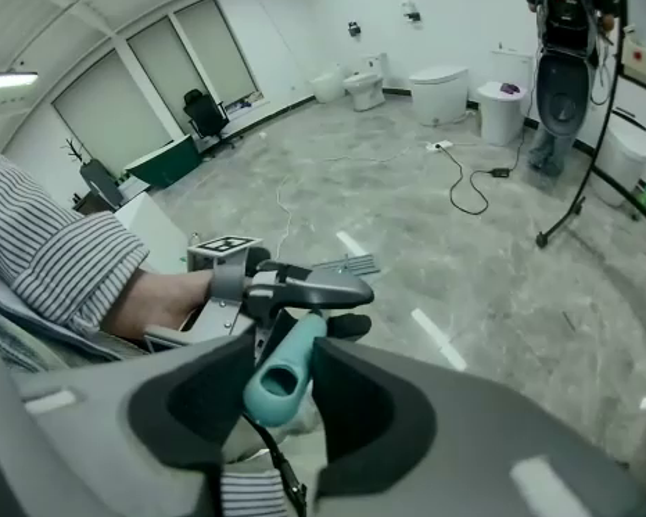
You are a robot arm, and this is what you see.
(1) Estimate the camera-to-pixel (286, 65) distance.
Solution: Approx. 3.0 metres.
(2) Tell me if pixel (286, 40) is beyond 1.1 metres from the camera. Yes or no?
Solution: Yes.
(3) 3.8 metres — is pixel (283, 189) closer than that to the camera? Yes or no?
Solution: Yes.
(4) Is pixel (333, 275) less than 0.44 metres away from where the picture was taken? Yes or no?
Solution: Yes.
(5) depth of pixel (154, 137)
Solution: Approx. 2.6 metres.
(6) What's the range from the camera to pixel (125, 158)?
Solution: Approx. 2.5 metres.
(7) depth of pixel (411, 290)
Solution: Approx. 0.9 metres.
